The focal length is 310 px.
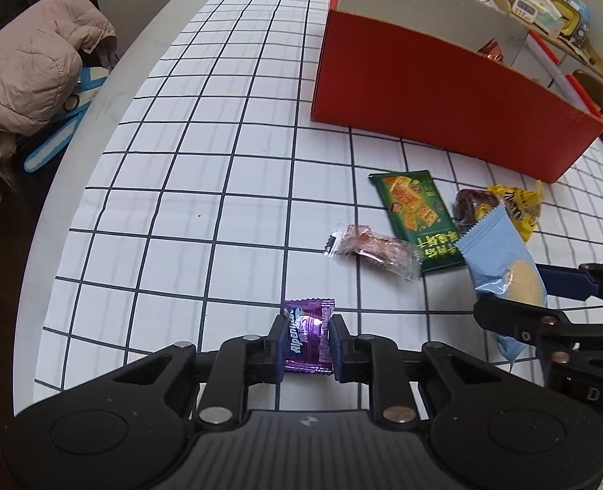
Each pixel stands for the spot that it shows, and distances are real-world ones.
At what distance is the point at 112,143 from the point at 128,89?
8.5 cm

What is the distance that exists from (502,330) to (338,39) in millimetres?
206

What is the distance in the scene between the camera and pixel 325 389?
0.16m

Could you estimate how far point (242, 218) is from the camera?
0.683 feet

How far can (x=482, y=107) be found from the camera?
0.20m

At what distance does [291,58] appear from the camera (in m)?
0.30

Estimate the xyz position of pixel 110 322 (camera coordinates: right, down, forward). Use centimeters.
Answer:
(-12.1, 4.8, 16.7)

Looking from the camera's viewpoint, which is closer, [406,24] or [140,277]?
[140,277]

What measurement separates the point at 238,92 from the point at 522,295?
0.922ft

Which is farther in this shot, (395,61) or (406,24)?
(406,24)

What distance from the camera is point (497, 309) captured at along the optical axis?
5.22 inches

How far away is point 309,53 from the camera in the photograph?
313mm

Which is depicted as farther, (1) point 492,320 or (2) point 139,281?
(2) point 139,281

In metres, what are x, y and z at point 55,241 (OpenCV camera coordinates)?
(-0.189, -0.004, 0.186)

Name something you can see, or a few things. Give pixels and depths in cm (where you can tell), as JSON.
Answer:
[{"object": "pink padded jacket", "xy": [31, 82]}, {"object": "purple Alpenliebe candy", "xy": [306, 335], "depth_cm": 15.1}]

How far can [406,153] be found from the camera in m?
0.25

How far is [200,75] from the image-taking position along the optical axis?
0.28 metres

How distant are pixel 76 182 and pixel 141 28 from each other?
1045 mm
